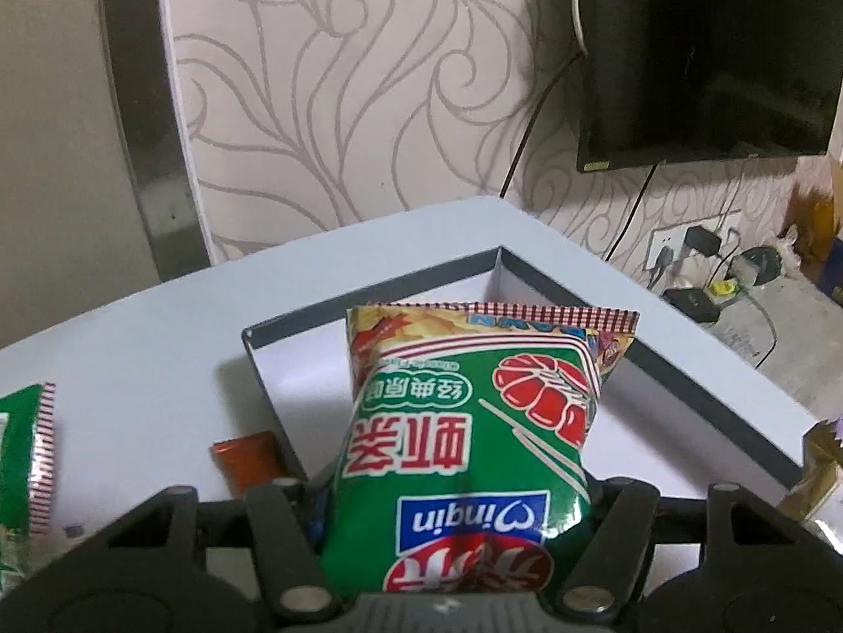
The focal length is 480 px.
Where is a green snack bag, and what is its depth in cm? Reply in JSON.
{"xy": [460, 478], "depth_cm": 9.4}
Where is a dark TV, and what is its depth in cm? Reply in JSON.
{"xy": [716, 50], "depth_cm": 54.1}
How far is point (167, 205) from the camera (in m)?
0.380
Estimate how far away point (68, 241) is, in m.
0.349
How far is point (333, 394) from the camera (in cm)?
25.4
